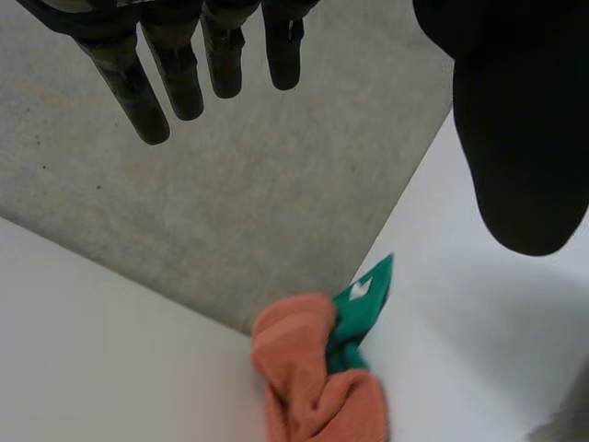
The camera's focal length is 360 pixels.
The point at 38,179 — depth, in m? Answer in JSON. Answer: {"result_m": 0.604}
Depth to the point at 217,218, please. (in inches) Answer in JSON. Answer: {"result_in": 24.9}
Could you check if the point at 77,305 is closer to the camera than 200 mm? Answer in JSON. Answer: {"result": false}
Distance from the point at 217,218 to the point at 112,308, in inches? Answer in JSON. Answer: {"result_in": 8.5}
